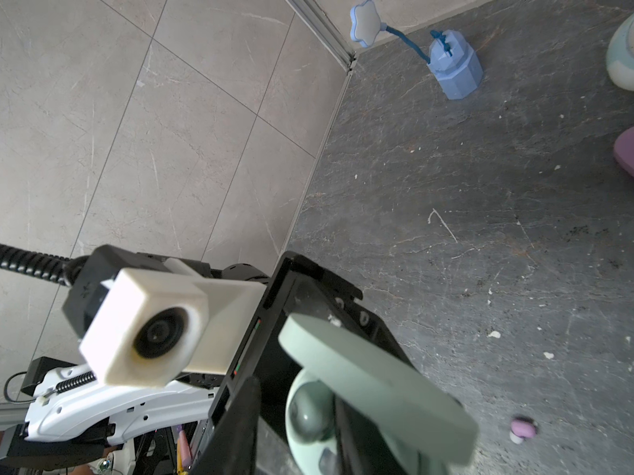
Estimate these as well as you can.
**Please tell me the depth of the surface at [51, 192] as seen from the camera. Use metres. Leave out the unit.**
0.458

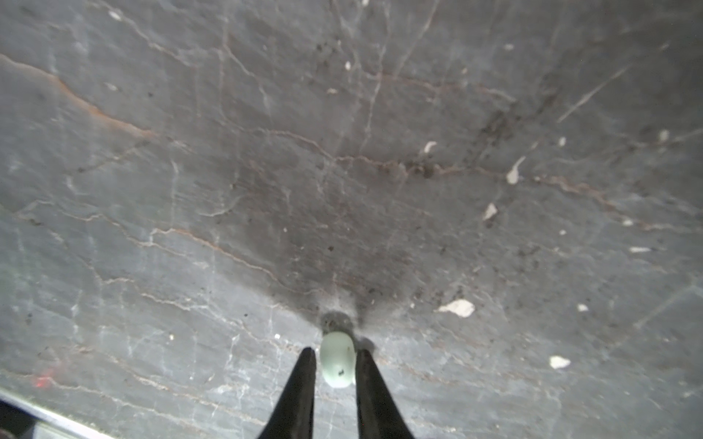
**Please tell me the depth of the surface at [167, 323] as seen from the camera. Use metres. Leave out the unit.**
0.115

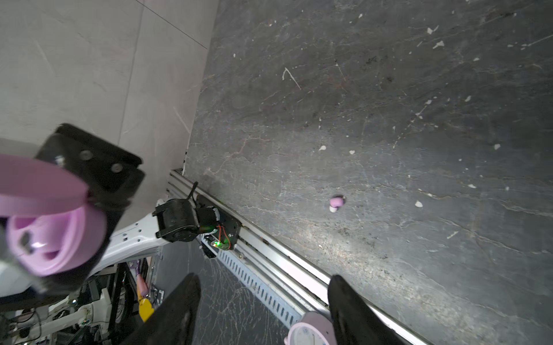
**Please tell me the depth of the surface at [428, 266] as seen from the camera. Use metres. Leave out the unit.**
0.250

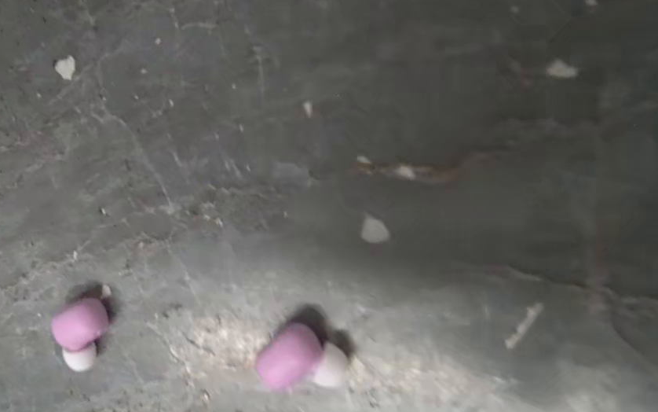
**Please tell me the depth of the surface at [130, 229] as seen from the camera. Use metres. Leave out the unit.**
0.173

